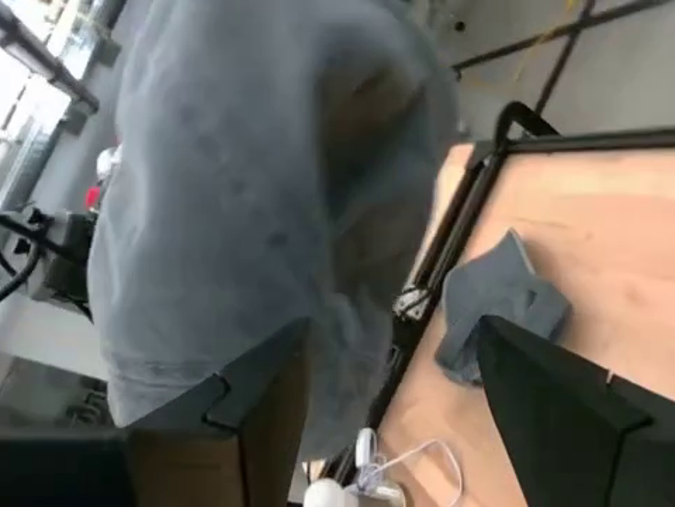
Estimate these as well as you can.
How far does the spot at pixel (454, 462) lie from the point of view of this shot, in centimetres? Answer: around 63.5 centimetres
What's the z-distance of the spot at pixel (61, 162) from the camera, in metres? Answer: around 4.310 metres
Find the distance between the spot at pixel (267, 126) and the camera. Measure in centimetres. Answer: around 11.6 centimetres
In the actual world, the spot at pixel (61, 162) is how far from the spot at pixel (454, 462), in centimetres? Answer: around 474.1 centimetres
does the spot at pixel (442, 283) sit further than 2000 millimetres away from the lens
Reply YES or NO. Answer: NO
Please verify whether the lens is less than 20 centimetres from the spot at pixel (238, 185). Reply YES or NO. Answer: YES
